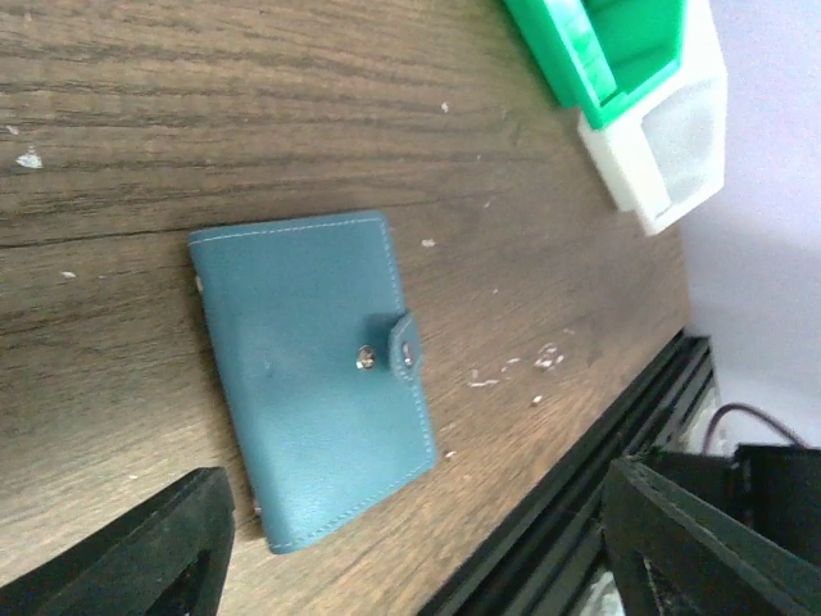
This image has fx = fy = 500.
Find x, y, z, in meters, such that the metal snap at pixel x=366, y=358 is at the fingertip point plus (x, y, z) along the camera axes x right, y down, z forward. (-0.019, -0.018, 0.087)
